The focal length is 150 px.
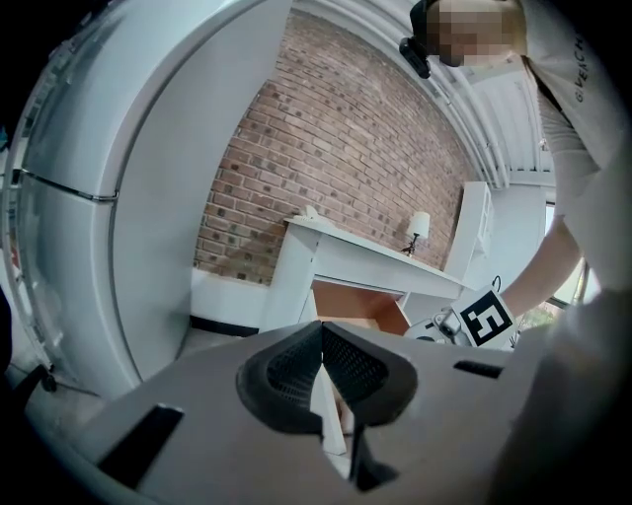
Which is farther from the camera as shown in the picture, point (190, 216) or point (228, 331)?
point (228, 331)

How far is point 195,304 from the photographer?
63.9 centimetres

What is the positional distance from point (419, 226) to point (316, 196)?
733 millimetres

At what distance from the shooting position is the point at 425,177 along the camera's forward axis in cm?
102.9

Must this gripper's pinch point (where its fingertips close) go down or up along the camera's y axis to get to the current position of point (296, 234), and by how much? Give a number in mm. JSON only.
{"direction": "up", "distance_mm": 103}

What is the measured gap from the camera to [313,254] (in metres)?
0.275

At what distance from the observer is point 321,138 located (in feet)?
2.319

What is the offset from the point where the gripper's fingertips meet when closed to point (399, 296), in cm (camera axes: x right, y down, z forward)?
(23.1, 8.3, 28.3)

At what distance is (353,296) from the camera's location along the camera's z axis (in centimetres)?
34.5

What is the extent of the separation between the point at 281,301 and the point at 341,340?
0.401 metres

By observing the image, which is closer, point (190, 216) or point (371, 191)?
point (190, 216)

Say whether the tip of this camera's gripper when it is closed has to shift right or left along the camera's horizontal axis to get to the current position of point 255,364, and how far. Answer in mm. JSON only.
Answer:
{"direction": "left", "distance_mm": 33}

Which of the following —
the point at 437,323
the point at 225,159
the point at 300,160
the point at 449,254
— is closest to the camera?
the point at 437,323

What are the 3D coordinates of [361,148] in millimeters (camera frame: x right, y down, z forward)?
(273, -628, 795)

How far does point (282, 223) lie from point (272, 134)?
465 mm

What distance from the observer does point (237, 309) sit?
2.375ft

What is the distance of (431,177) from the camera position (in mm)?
1056

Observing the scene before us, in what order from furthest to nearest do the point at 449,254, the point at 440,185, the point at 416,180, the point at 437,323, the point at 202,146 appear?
the point at 449,254 → the point at 440,185 → the point at 416,180 → the point at 202,146 → the point at 437,323

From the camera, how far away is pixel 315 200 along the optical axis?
78.1cm

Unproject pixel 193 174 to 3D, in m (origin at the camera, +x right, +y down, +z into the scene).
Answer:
(-0.385, -0.236, 0.352)

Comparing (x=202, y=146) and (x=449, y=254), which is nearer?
(x=202, y=146)

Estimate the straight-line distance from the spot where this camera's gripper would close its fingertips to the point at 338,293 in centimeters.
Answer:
22.5

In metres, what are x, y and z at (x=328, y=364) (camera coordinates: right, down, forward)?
(0.007, 0.079, 0.088)

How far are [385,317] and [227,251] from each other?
742 millimetres

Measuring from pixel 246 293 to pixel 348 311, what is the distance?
0.575 metres

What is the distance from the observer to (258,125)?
58.7 centimetres

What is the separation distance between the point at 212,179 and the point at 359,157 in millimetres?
804
